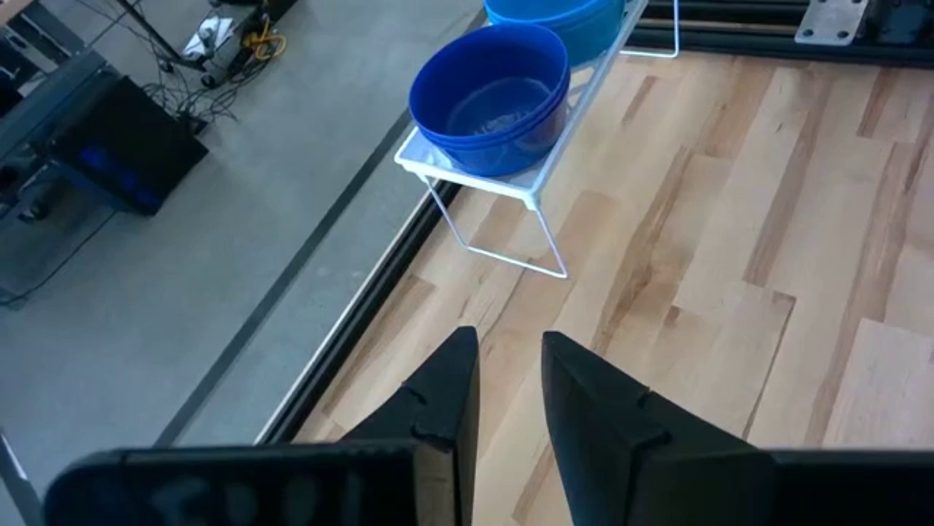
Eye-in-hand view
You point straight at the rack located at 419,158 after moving 5.4 cm to the left and 0.6 cm up.
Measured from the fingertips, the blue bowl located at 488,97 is 32.7 cm away.
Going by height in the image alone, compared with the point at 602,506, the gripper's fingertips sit higher.
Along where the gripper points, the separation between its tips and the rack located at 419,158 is 30.3 cm.
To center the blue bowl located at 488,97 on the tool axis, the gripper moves 0.3 cm to the right and 5.4 cm up.
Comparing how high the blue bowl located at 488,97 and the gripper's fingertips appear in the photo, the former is higher.
